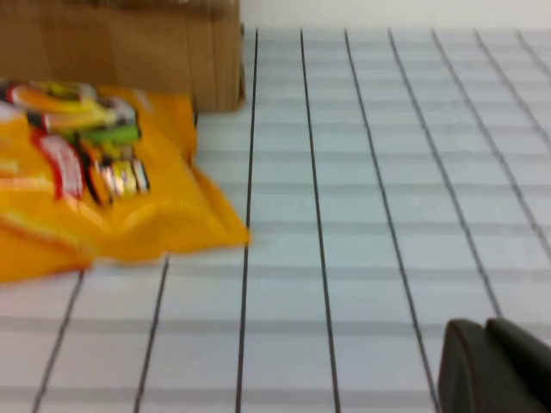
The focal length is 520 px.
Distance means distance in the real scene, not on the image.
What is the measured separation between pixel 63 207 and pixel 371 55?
0.371m

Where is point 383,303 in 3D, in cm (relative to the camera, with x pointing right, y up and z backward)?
(6.3, -4.9, -30.0)

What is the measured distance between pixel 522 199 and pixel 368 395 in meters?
0.200

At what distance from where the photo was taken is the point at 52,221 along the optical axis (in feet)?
0.902

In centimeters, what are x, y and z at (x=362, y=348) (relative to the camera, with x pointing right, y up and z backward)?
(4.7, -6.9, -27.8)

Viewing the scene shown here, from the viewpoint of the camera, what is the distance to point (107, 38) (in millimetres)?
390

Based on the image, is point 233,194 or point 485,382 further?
point 233,194

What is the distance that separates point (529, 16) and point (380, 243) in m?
0.410

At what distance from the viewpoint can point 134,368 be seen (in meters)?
0.266

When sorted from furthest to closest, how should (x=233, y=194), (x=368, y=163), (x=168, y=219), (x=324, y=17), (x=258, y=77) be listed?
(x=324, y=17) → (x=258, y=77) → (x=368, y=163) → (x=233, y=194) → (x=168, y=219)

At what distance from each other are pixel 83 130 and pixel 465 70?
0.376 meters

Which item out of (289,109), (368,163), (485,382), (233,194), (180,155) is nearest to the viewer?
(485,382)

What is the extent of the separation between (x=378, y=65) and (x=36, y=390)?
414 mm

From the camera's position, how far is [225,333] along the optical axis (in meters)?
0.282

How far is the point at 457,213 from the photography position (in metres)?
0.359

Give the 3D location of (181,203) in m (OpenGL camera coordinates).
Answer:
(-0.052, 0.008, -0.293)

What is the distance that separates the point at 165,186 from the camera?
295mm

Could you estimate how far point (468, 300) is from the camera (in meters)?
0.304

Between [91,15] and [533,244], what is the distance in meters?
0.342

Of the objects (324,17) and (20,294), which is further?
(324,17)

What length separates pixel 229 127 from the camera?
43.0 cm

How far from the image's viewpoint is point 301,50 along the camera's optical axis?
0.541m

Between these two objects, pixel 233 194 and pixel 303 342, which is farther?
pixel 233 194
